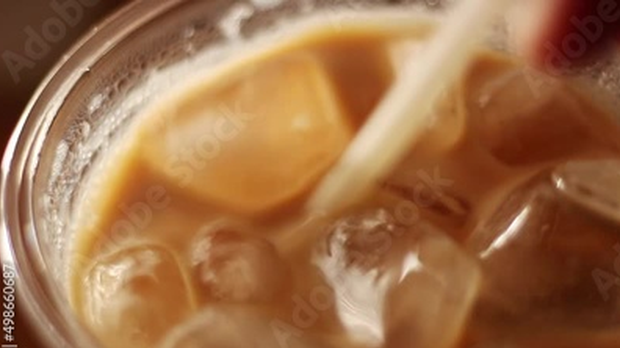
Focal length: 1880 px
From the image, the width of the ice cube @ (251,134) is estimated at 27 millimetres.
The depth at the ice cube @ (251,134) is 251 millimetres.
